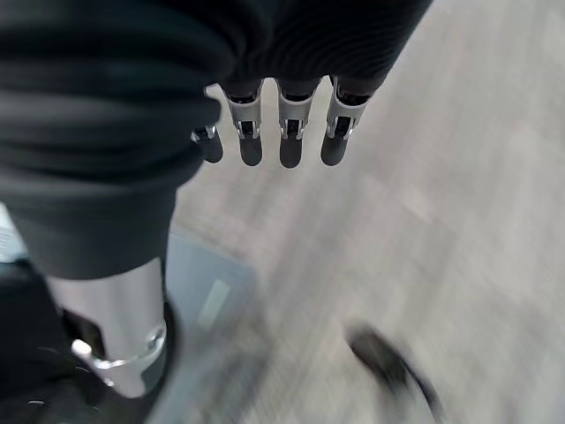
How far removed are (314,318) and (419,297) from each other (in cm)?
21.2

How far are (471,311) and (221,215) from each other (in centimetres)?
57.1

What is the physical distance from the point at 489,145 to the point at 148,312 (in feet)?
2.478

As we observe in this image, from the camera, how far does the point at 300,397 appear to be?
0.553 metres

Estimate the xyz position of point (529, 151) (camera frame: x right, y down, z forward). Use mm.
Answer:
(546, -155, 582)

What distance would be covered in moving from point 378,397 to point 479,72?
0.743 m

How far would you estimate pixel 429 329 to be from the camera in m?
0.537

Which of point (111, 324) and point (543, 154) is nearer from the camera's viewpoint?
point (111, 324)

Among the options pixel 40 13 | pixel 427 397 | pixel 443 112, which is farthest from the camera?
pixel 443 112

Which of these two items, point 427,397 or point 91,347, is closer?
point 91,347

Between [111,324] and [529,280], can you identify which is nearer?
[111,324]

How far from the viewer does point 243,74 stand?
75 mm

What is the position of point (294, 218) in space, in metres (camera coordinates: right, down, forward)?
(0.059, -0.016, 0.654)

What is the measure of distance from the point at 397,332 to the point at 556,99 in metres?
0.613

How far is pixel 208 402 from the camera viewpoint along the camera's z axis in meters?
0.594

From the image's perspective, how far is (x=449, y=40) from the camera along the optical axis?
68.0cm

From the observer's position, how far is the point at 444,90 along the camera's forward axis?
0.651 metres

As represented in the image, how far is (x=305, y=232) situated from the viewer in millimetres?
638

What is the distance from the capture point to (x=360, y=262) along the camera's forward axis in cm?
59.3

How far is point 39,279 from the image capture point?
234 mm

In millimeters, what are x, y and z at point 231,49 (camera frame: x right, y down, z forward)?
(-8, -37, 58)

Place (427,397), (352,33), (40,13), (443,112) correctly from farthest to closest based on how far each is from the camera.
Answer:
1. (443,112)
2. (427,397)
3. (352,33)
4. (40,13)

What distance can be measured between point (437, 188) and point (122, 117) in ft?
2.222
